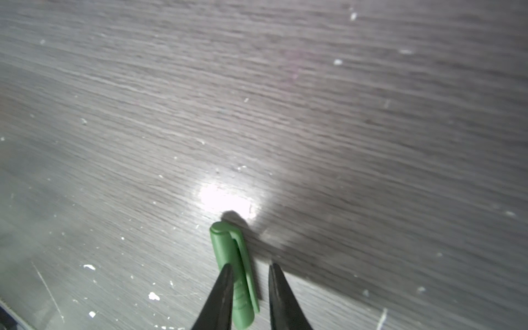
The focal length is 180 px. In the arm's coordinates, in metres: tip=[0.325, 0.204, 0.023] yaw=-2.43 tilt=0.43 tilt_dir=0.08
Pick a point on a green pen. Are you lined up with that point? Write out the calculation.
Green pen: pixel (230, 249)
Going straight down, the gripper lands at: (261, 258)
Error right in the image ≈ -0.015 m
Error up in the image ≈ 0.008 m
Image right, in the arm's axes = (cos(yaw), sin(yaw)) = (cos(-2.43), sin(-2.43)) = (-0.757, -0.653)
Image up, in the arm's axes = (-sin(yaw), cos(yaw)) = (0.653, -0.757)
Move = error right * image right + error up * image up = -0.015 * (-0.757, -0.653) + 0.008 * (0.653, -0.757) = (0.017, 0.004) m
Target = tip + move = (0.325, 0.204) + (0.017, 0.004) = (0.342, 0.208) m
Distance to move = sqrt(0.017^2 + 0.004^2) = 0.017 m
Lined up (within 0.02 m)? 0.017 < 0.02, so yes
